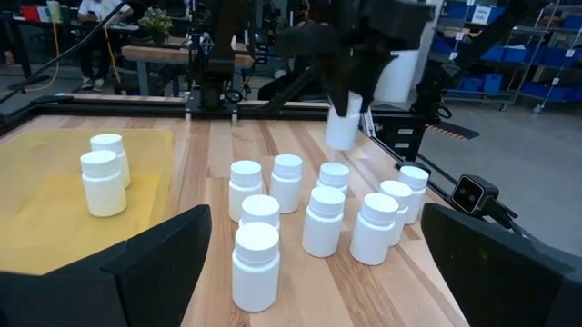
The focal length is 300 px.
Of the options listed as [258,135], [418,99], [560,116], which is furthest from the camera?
[560,116]

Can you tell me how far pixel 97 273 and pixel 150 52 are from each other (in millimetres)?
1982

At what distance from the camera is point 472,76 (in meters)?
4.23

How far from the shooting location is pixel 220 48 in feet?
2.03

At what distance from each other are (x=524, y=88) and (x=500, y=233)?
567.2cm

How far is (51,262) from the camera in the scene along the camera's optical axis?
0.28m

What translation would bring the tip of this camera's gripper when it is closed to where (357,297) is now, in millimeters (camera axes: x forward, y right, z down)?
(171, 52, 107)

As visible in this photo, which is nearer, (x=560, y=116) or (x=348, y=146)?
(x=348, y=146)

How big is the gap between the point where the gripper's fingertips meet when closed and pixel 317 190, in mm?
203

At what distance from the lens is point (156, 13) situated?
2.23m

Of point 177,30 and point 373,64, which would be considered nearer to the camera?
point 373,64

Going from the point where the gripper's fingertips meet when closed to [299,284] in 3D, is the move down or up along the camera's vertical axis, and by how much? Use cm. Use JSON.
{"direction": "down", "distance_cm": 9.7}

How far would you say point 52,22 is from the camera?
11.241 ft

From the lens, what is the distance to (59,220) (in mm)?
334

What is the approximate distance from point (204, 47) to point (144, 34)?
203.5 centimetres

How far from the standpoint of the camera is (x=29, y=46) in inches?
141.75

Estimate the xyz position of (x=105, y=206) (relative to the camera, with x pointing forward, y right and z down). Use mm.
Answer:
(340, -218, 47)

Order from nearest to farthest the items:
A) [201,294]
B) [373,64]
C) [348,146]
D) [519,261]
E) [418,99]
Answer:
[519,261] < [201,294] < [373,64] < [348,146] < [418,99]

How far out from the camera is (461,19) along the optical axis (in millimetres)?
3963

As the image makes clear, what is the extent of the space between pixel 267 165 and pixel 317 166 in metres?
0.09

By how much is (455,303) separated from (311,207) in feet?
0.55

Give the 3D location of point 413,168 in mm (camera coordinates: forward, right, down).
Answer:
(389, 159, 3)

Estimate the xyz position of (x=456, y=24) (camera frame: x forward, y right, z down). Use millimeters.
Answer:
(4031, 2251, -1957)

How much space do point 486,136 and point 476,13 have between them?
5.693ft

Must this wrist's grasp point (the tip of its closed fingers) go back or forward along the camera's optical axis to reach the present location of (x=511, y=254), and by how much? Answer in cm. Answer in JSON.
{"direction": "back", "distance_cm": 4.2}

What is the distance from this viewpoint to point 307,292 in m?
0.28

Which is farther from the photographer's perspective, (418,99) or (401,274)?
(418,99)
